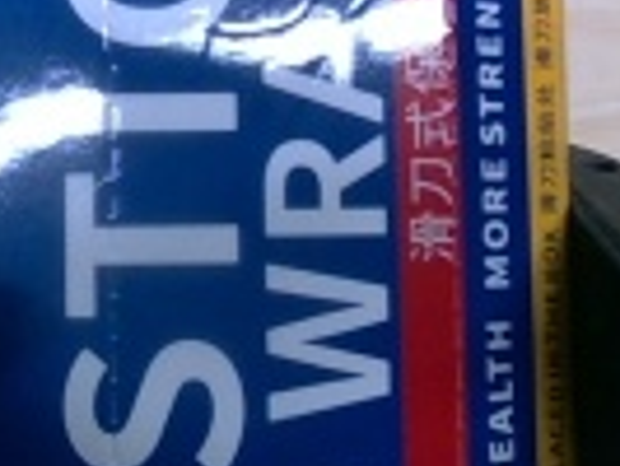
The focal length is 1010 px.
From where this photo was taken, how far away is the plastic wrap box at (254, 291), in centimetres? approximately 8.5 cm
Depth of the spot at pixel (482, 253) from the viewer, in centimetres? approximately 8.9 cm
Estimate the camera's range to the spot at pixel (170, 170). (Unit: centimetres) approximately 8.4 cm
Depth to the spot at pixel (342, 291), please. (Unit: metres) approximately 0.087 m
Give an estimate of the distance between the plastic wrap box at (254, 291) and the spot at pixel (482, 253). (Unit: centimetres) approximately 2.0 cm
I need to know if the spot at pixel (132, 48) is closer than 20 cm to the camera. yep
